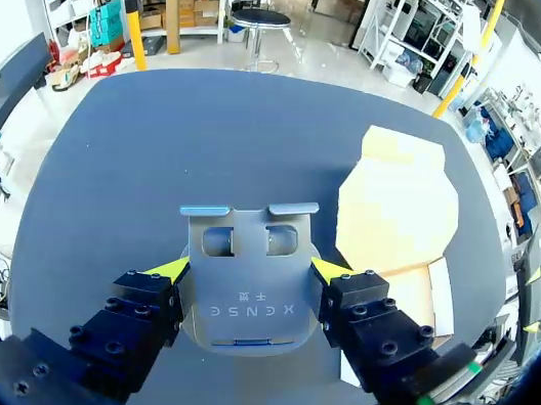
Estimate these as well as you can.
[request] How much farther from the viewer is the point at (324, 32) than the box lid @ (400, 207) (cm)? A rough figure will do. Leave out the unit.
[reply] 245
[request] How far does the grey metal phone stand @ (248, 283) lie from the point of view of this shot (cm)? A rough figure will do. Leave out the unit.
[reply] 10
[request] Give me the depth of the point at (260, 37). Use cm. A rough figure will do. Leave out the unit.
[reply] 110
